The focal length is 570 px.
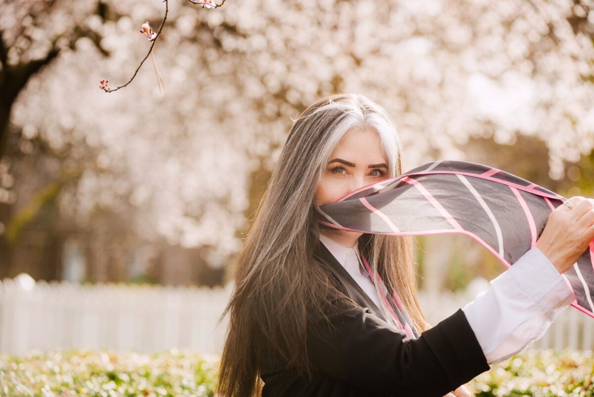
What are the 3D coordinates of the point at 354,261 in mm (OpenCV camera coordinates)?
(212, 235, 2133)

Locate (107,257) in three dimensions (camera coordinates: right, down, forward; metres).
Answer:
(-8.31, 2.58, 25.16)

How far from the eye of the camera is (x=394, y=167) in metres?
2.05

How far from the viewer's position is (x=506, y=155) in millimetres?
14742

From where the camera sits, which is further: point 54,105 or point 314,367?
point 54,105

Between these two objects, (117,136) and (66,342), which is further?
(117,136)

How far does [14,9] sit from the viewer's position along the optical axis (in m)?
6.40

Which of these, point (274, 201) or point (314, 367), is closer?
point (314, 367)

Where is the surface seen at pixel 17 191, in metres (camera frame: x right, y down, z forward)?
(-8.30, -0.21, 17.06)

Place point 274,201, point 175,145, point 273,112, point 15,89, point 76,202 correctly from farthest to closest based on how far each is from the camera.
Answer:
1. point 76,202
2. point 175,145
3. point 273,112
4. point 15,89
5. point 274,201

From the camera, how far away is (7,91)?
709cm

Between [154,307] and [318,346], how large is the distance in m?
7.72

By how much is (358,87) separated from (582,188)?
7.69 meters

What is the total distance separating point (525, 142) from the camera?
572 inches

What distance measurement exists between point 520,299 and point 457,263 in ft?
58.1

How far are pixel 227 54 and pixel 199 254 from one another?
18.2 m

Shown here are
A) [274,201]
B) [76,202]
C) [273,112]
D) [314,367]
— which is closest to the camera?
[314,367]

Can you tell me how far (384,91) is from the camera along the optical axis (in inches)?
331

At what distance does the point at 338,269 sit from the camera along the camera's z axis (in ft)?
6.28

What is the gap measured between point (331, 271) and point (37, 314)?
8122 mm

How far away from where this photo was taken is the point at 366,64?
819 centimetres

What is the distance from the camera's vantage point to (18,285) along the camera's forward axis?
8.66 meters

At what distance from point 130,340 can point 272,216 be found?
7.72 m
